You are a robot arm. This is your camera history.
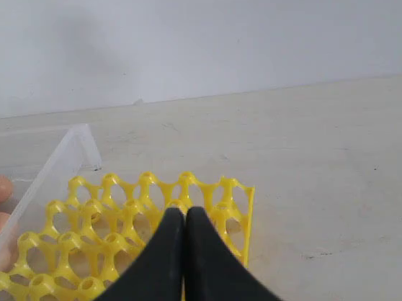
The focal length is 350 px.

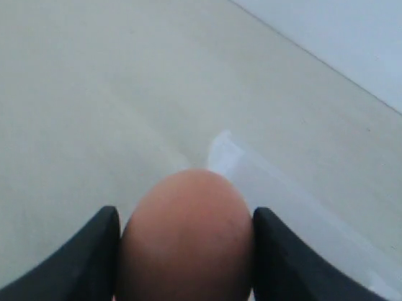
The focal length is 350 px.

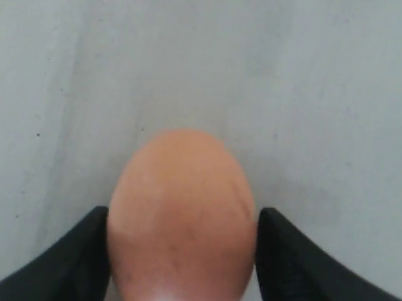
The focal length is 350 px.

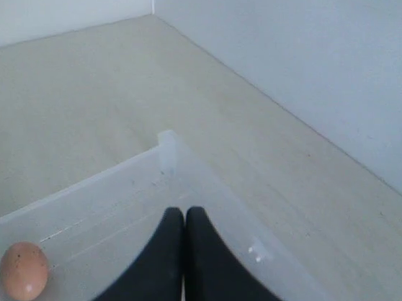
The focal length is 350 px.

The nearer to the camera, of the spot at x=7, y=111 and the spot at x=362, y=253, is the spot at x=362, y=253.
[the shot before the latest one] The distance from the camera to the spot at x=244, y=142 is 0.128 m.
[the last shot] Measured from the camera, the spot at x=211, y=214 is 0.445 m away.
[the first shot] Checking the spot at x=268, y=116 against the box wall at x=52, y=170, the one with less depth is the box wall at x=52, y=170.
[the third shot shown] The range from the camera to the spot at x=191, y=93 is 0.124 m.
